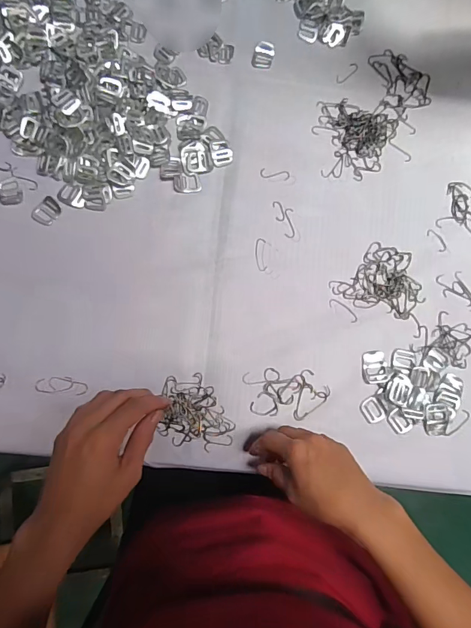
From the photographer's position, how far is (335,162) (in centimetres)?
51.8

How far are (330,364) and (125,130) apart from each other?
0.376 m

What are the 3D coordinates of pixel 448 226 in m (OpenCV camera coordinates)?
(0.279, -0.115, 0.520)

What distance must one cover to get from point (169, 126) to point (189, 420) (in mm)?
361

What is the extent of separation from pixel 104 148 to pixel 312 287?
30.3cm

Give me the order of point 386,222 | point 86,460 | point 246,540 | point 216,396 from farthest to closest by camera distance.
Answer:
point 386,222, point 216,396, point 246,540, point 86,460

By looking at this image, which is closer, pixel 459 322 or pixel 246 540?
pixel 246 540

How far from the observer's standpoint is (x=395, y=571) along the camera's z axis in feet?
0.976

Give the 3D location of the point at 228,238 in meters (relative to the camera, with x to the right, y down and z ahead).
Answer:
(-0.009, -0.093, 0.491)

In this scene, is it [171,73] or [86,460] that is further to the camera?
[171,73]

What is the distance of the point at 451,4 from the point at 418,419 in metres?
0.581

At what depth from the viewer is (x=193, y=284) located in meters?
0.481

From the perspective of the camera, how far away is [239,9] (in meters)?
0.533

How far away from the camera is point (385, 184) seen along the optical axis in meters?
0.524

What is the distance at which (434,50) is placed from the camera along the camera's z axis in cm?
54.9

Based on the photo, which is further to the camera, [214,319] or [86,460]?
[214,319]

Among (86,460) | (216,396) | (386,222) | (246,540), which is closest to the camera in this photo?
(86,460)

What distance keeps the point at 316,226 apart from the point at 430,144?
0.200m

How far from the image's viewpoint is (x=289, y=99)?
52.4 cm

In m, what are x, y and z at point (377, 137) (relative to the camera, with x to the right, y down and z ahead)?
(0.187, -0.233, 0.525)

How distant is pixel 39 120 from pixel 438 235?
0.520 m

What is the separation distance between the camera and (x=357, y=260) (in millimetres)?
503

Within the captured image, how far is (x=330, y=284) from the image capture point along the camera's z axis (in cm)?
49.7
